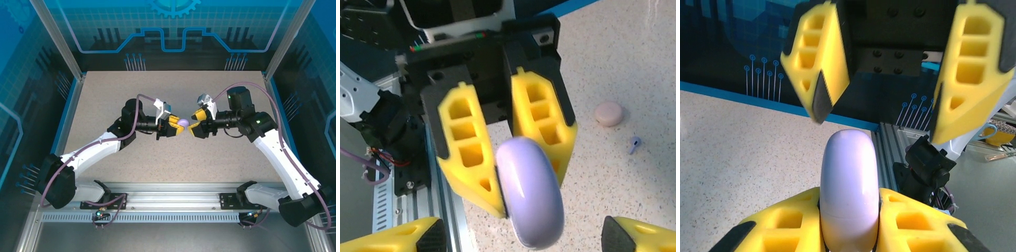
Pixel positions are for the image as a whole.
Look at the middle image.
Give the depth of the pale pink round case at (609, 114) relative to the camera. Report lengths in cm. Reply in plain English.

Looking through the camera, the pale pink round case at (609, 114) is about 45.9 centimetres away.

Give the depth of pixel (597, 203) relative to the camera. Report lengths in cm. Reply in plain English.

Looking through the camera, pixel (597, 203) is about 39.1 centimetres away.

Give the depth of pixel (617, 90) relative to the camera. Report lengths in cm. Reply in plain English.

Looking through the camera, pixel (617, 90) is about 50.8 centimetres away.

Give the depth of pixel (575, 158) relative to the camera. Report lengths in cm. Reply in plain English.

Looking through the camera, pixel (575, 158) is about 44.9 centimetres away.

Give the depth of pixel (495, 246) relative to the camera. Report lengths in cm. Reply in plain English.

Looking through the camera, pixel (495, 246) is about 39.9 centimetres away.

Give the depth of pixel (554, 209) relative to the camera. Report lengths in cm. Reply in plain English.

Looking through the camera, pixel (554, 209) is about 9.8 centimetres away.

